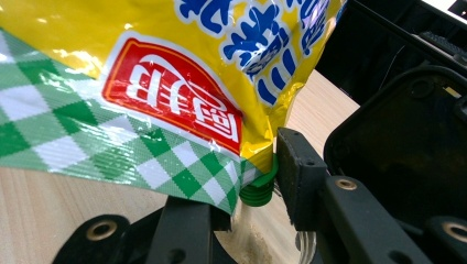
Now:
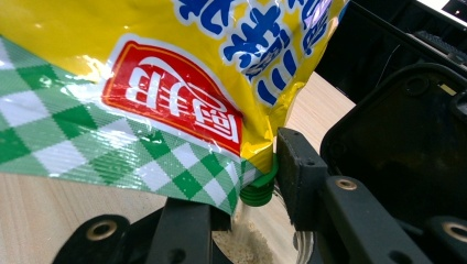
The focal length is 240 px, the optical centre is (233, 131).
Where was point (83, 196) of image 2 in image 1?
[88, 194]
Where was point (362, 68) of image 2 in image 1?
[366, 69]
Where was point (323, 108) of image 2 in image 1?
[326, 109]
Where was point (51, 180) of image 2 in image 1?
[56, 178]
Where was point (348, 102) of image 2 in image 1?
[352, 104]
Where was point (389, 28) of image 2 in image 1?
[394, 28]
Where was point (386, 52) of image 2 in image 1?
[390, 53]
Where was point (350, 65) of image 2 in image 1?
[354, 66]
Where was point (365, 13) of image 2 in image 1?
[369, 14]
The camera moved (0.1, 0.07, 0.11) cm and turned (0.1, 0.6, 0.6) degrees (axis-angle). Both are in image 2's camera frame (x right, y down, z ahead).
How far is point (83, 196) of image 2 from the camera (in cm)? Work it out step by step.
Match in image 1: (88, 194)
Lens distortion: small
Corrected for the turn = (88, 194) rotated by (-0.1, -0.6, -0.6) degrees = (85, 196)
Disparity in x = 85 - 83 = 2 px, too small to triangulate
Depth: about 16.6 cm
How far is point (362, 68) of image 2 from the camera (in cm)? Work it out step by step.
Match in image 1: (366, 69)
Lens distortion: small
Corrected for the turn = (366, 69) rotated by (-0.1, -0.6, -0.6) degrees = (362, 68)
Disparity in x = 362 - 362 = 0 px, too small to triangulate
Depth: about 180.2 cm
